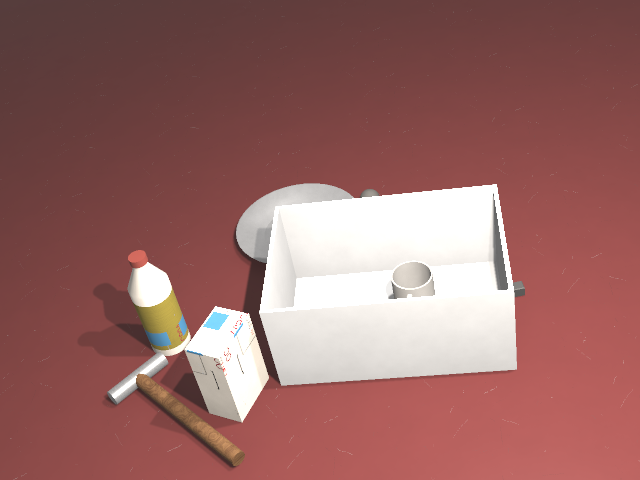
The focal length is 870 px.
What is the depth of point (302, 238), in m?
1.55
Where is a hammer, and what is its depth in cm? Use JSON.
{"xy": [174, 407], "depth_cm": 140.2}
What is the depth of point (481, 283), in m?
1.53
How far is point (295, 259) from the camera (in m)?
1.59
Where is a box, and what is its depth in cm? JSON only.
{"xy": [227, 363], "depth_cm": 131.4}
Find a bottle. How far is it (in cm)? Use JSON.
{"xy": [157, 306], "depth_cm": 145.2}
